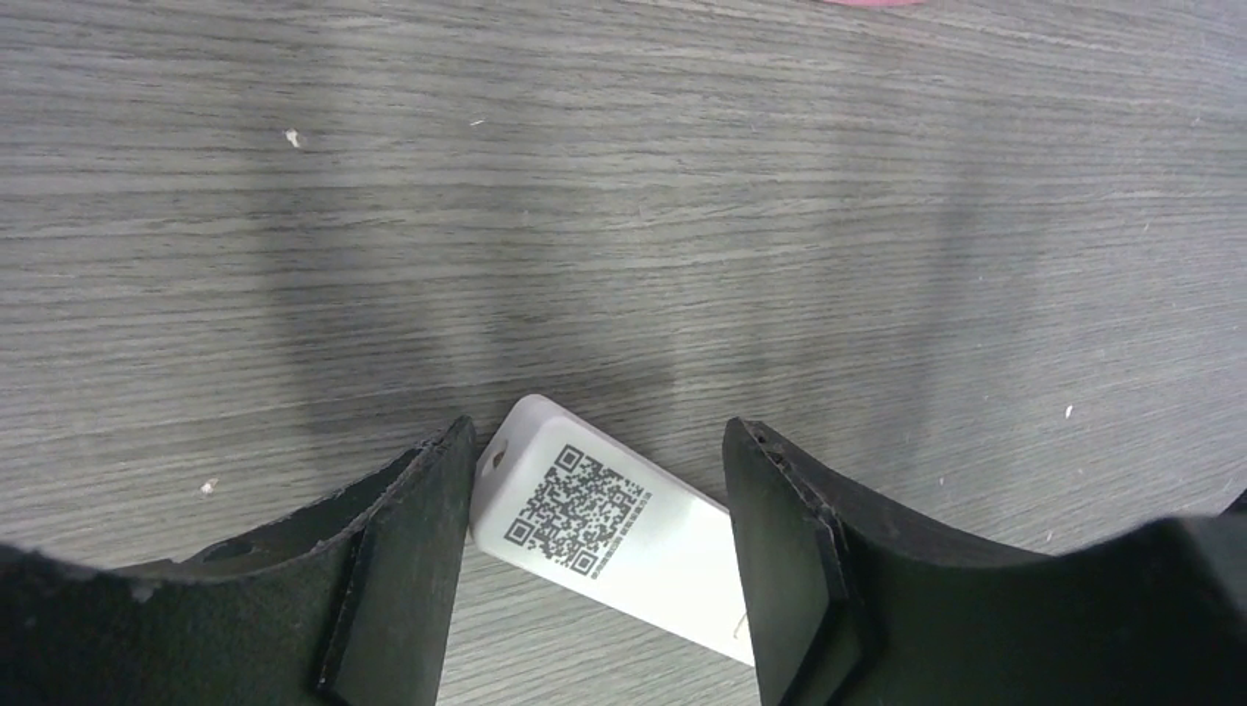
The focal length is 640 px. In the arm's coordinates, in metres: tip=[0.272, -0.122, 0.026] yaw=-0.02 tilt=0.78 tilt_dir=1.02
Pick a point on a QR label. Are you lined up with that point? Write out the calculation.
QR label: pixel (586, 503)
Where the gripper would land, going straight down: (609, 433)
Error right in the image ~ -0.008 m
Error up in the image ~ -0.015 m
Image right, in the arm's axes = (cos(yaw), sin(yaw)) = (cos(-0.02), sin(-0.02)) = (1.000, -0.020)
Image up, in the arm's axes = (-sin(yaw), cos(yaw)) = (0.020, 1.000)
Move = error right * image right + error up * image up = -0.008 * (1.000, -0.020) + (-0.015) * (0.020, 1.000) = (-0.008, -0.015) m
Goal = tip + move = (0.272, -0.122) + (-0.008, -0.015) = (0.264, -0.137) m
Distance to move = sqrt((-0.008)**2 + (-0.015)**2) = 0.017 m
Lined up (within 0.02 m)? 0.017 < 0.02, so yes
